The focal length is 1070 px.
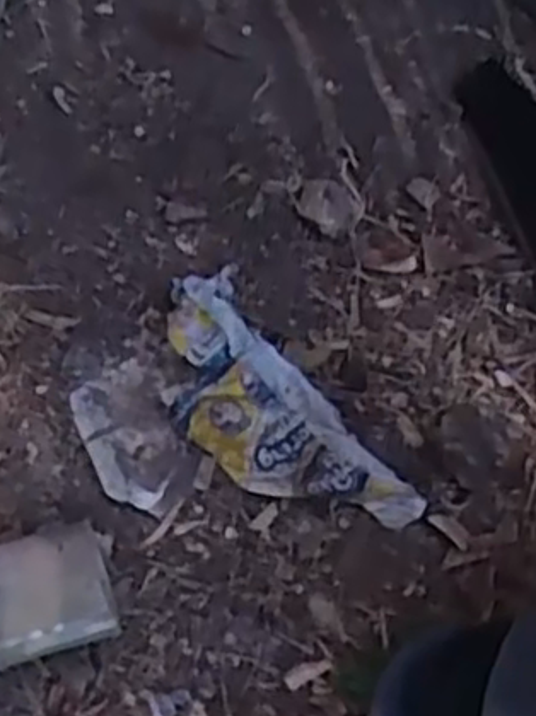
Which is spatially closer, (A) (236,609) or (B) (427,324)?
(A) (236,609)

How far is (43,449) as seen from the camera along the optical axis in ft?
2.43

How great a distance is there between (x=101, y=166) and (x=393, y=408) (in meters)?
0.32

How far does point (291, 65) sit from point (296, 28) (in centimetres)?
4.7

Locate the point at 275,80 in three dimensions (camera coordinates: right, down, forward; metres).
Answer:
(0.006, -0.234, 0.901)

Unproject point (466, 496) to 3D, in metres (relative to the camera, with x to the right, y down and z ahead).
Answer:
(0.131, 0.092, 0.720)

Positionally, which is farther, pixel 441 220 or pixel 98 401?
pixel 441 220

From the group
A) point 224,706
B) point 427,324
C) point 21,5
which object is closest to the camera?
point 224,706

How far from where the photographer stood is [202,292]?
2.541ft

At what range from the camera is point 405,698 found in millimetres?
575

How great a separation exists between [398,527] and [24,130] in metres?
0.45

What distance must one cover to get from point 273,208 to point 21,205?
0.660 feet

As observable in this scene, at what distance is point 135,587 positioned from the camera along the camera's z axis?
0.68 meters

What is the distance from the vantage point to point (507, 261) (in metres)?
0.82

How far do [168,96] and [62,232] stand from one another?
169 millimetres

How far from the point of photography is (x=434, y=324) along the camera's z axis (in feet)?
2.66

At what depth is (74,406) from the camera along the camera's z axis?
29.79 inches

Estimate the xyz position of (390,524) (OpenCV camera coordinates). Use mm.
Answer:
(79, 109, 709)

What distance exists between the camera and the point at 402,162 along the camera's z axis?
0.87m

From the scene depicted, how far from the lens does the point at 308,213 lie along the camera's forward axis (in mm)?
844

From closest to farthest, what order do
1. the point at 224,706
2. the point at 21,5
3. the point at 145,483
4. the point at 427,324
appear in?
the point at 224,706 < the point at 145,483 < the point at 427,324 < the point at 21,5

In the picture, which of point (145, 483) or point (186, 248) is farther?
point (186, 248)

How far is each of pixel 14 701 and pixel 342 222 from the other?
1.403ft
